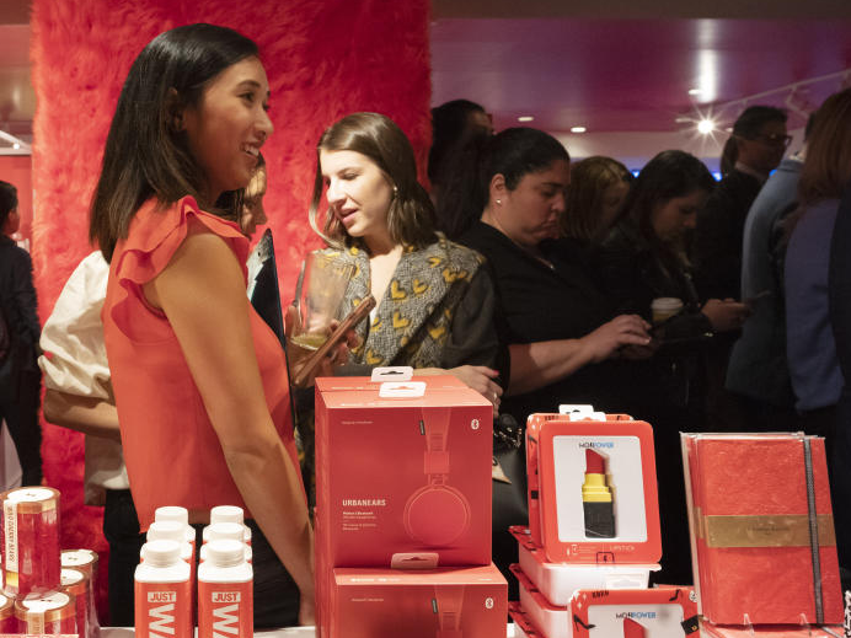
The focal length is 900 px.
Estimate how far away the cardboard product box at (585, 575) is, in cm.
146.8
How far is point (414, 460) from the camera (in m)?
1.311
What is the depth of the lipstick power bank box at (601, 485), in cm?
150.8
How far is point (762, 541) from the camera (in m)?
1.460
